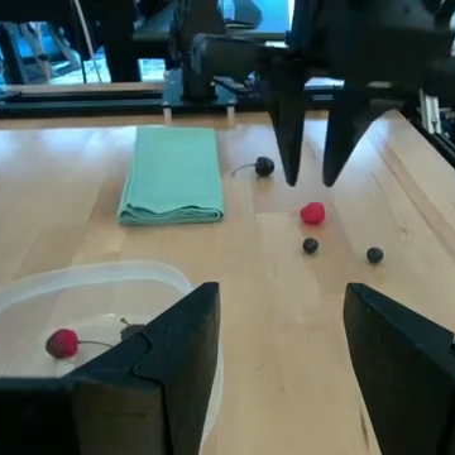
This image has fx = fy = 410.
How distant is the red berry near <62, 341> from the gripper fingertips?
Answer:
25.3 cm in a straight line.
The gripper needs to line up with the teal cloth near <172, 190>; what side-to-side move does that take?
Answer:
About 9.8 cm to the left, I think.
How far is the teal cloth beyond where the jaws currently end, along the gripper axis?
Answer:
Roughly 36.5 cm ahead of the tips.
